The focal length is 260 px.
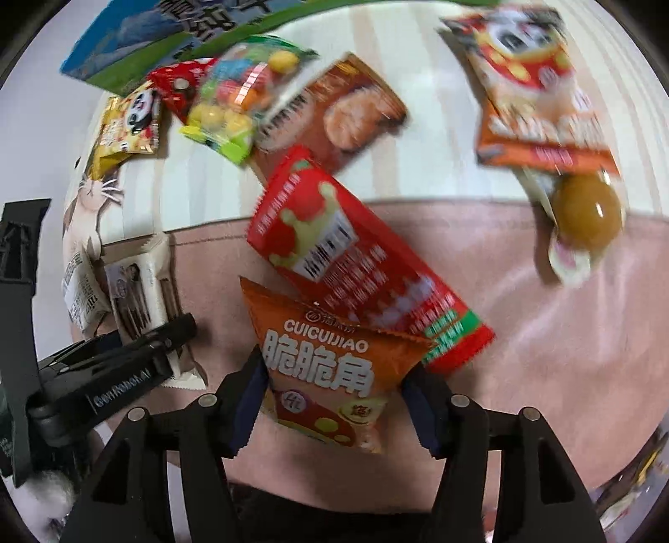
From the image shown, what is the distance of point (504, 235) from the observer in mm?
108

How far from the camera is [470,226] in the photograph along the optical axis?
11.1 cm

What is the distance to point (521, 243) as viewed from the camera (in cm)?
10.6

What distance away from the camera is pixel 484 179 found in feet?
0.34

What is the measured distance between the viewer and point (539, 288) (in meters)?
0.10

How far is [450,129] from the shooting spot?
0.336 feet

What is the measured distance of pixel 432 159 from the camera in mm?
108

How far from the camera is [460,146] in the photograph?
10.3 cm

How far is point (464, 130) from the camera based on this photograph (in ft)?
0.33
